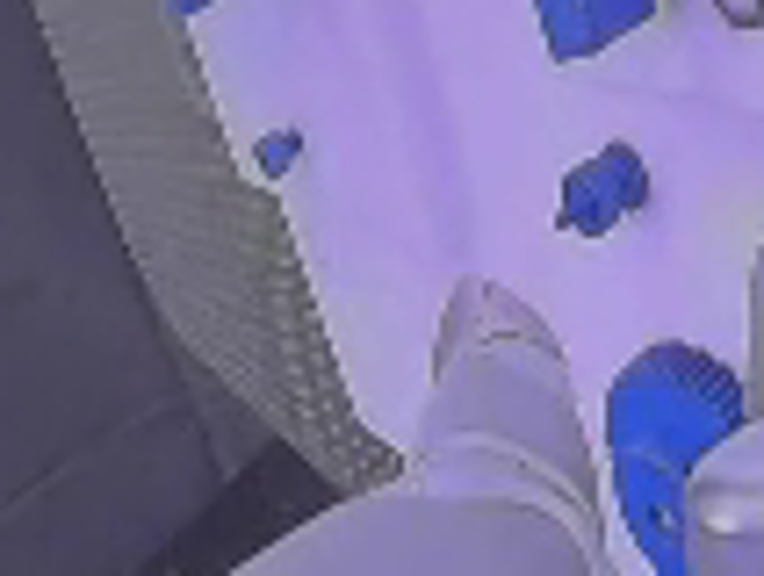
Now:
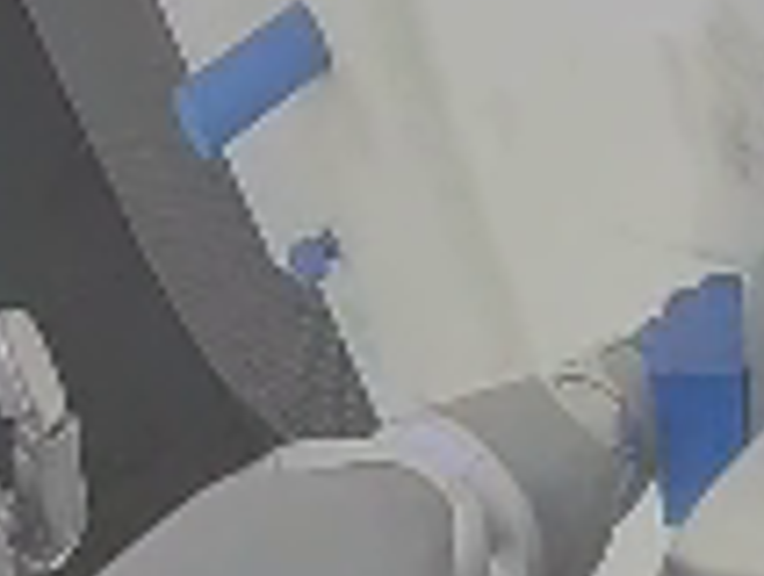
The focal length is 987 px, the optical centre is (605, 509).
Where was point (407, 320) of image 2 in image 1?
[360, 210]
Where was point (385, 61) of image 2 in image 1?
out of view
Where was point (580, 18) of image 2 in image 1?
out of view
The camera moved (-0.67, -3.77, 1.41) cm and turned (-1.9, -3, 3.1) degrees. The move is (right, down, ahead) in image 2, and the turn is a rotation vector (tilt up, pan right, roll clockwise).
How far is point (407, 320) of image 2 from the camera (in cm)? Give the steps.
Same point in image 1: (360, 210)
Lens distortion: too large to triangulate
Estimated depth ≈ 29.2 cm
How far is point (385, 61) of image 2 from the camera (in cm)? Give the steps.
Same point in image 1: out of view, so can't triangulate
Estimated depth ≈ 21.2 cm
